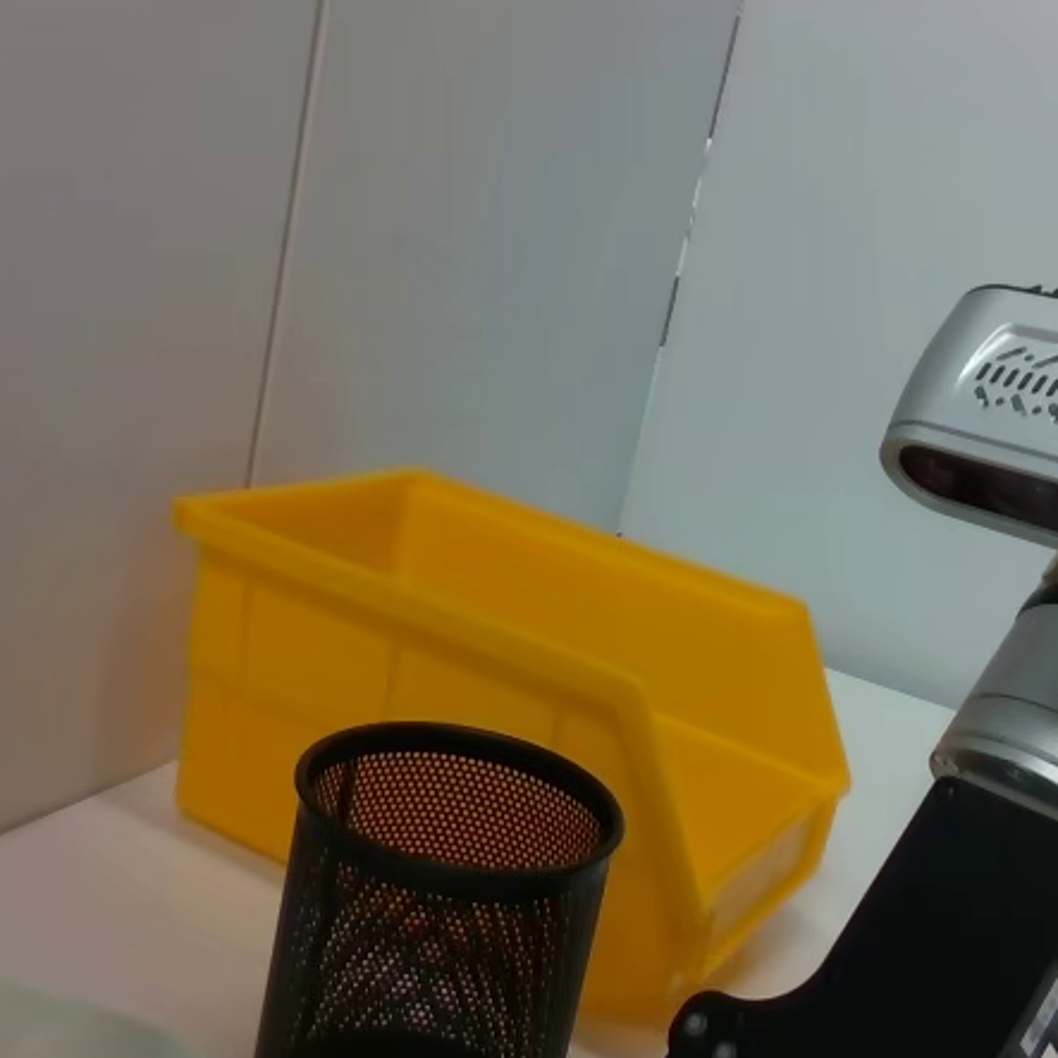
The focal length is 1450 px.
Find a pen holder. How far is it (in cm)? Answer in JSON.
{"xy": [447, 958], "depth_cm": 33.7}
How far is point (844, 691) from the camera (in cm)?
84.5
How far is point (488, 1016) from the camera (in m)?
0.347
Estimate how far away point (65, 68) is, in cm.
42.6
